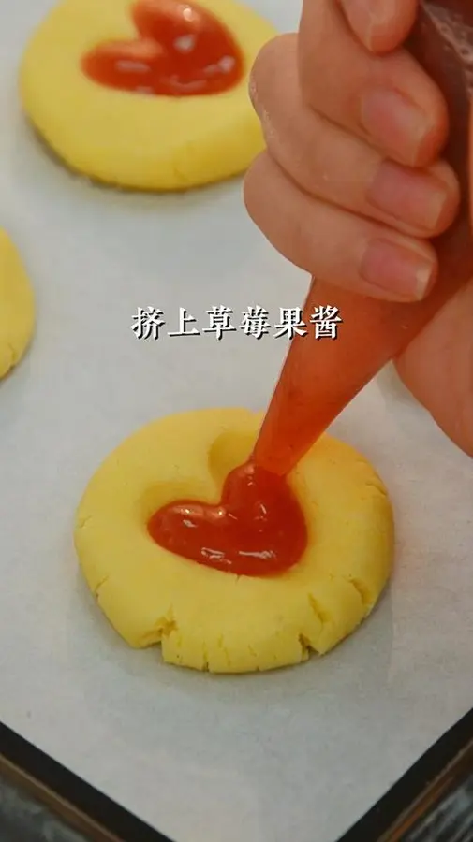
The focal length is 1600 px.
Judging by eye, the heart-shaped jam at column 238, row 525 is 27.1 cm from the camera.
To grasp the yellow cookie dough at column 221, row 597, the gripper must open about 5.3 cm.
The overall length of the heart-shaped jam at column 238, row 525 works out to 2.6 cm.
The range from the camera to the yellow cookie dough at column 221, row 597 is 26.6 cm.
Going straight from the yellow cookie dough at column 221, row 597 to the heart-shaped jam at column 238, row 525 covers 1.3 cm.
